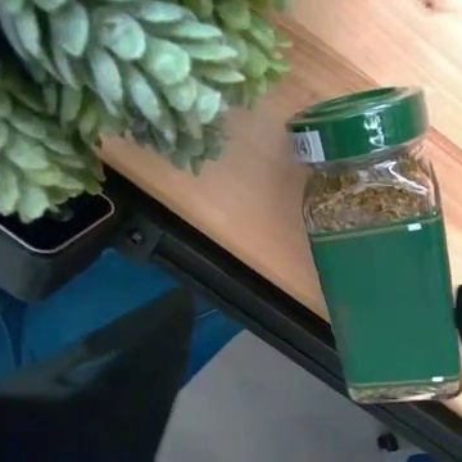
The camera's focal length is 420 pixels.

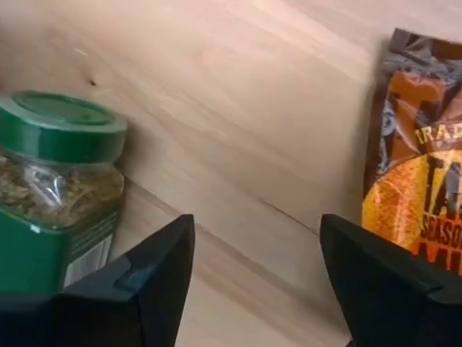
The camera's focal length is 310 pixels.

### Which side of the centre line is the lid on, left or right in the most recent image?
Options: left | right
left

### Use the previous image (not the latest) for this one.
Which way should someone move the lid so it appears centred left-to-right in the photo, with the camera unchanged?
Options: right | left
left

